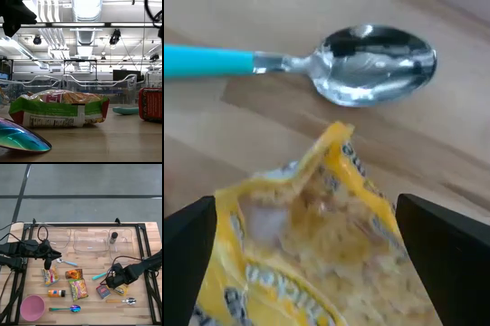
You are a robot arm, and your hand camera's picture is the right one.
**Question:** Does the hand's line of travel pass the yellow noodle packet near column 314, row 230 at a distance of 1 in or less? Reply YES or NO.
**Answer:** YES

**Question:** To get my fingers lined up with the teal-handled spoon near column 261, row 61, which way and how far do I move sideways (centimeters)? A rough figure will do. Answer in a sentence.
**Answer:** Compared with the fingertips, the teal-handled spoon near column 261, row 61 sits off to the side by 2 cm left.

